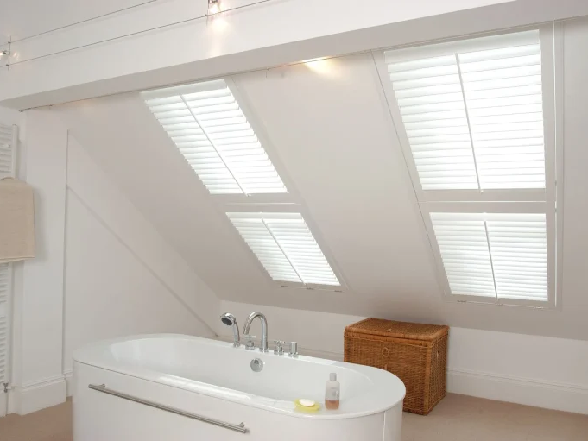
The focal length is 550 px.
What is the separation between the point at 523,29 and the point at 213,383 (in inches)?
100

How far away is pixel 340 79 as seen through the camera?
278cm

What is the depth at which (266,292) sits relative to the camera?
480 cm

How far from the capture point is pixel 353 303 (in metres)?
4.40

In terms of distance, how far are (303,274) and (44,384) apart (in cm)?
199

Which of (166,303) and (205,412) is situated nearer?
(205,412)

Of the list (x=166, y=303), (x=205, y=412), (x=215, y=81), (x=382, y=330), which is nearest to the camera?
(x=205, y=412)

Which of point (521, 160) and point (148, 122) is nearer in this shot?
point (521, 160)

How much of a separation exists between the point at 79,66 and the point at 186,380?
5.99 ft

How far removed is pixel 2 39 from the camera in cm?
345

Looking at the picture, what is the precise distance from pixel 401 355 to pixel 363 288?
0.61 metres

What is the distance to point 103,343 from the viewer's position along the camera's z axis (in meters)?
3.32

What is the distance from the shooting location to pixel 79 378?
116 inches

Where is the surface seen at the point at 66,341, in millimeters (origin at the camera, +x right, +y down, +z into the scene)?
(-1632, 869, 3960)

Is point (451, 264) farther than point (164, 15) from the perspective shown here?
Yes

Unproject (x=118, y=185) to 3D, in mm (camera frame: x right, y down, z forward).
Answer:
(-1377, -271, 4324)

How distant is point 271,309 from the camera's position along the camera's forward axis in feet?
16.4

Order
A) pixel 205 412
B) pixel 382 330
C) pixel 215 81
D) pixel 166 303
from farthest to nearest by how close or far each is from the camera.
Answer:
1. pixel 166 303
2. pixel 382 330
3. pixel 215 81
4. pixel 205 412

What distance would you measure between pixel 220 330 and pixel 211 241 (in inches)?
48.2

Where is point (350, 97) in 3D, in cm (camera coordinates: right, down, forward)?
(30, -64, 284)

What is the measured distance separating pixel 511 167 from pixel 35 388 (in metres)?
3.29

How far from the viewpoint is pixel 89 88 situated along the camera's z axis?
3145 mm

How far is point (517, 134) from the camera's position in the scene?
2.68m
